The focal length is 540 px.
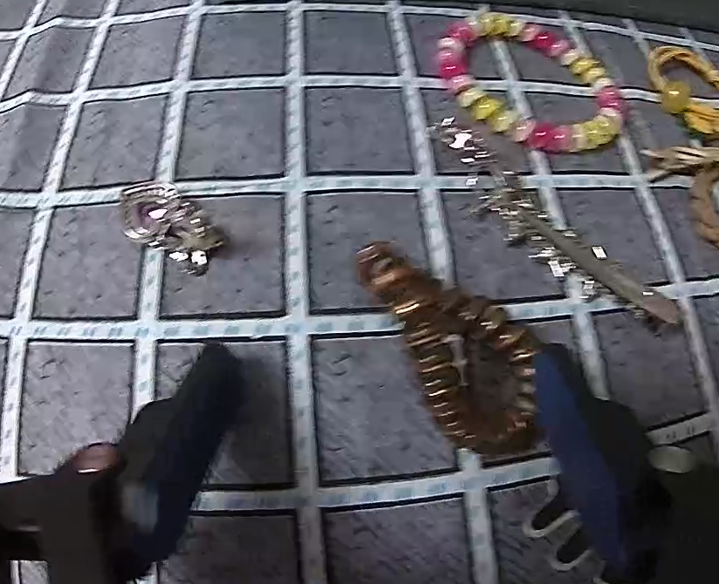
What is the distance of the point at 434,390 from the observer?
0.13m

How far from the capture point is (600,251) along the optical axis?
6.05 inches

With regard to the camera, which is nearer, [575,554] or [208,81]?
[575,554]

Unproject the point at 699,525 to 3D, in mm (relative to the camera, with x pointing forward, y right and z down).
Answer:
(61, 48, 36)

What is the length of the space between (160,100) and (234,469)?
118mm

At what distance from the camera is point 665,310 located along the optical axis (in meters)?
0.14

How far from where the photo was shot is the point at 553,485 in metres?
0.12

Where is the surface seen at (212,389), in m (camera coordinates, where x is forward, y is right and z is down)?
(0.106, -0.030, 0.020)

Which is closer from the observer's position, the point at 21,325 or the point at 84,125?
the point at 21,325

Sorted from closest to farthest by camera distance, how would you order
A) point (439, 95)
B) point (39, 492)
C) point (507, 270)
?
point (39, 492) < point (507, 270) < point (439, 95)

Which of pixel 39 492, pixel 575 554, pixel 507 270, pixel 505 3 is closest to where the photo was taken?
pixel 39 492

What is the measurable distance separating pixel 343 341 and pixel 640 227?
0.10 meters

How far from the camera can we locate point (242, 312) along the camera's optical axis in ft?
0.45

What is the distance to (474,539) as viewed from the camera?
0.387ft

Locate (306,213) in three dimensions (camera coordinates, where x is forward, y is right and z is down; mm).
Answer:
(149, -15, -22)

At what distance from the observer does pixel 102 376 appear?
0.413 ft

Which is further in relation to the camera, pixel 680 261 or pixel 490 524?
pixel 680 261

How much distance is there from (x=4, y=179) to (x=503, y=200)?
16.1 centimetres

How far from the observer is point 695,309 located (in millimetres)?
149

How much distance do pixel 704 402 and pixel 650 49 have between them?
16.3 cm

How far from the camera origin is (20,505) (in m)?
0.07

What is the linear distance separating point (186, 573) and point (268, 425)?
0.04 m

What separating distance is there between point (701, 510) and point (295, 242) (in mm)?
116
